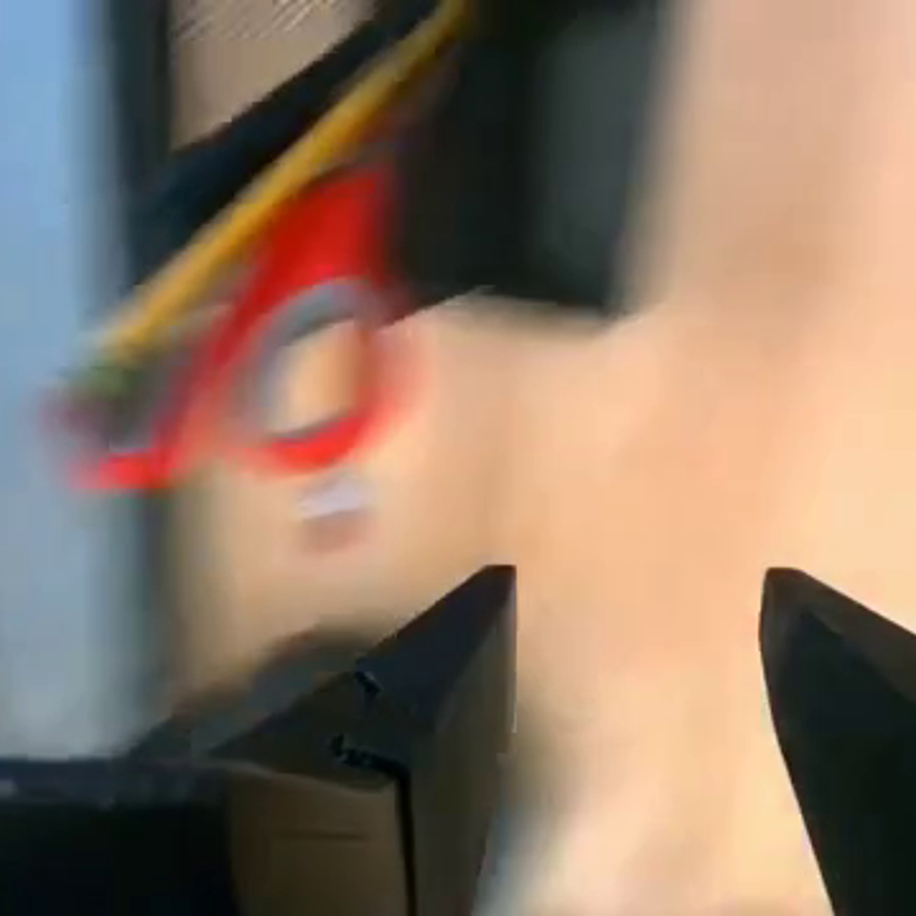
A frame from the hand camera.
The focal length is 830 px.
Is the yellow pencil @ <291, 159> right of the gripper or left of it?
=> left
What's the image-vertical offset of the yellow pencil @ <291, 159> from the gripper's line in the wrist camera? Answer in cm. Digits only. Count up as positive.
=> +5.8
how far forward must the claw go to be level with the yellow pencil @ <291, 159>
Answer in cm. Digits only.
=> 10.5
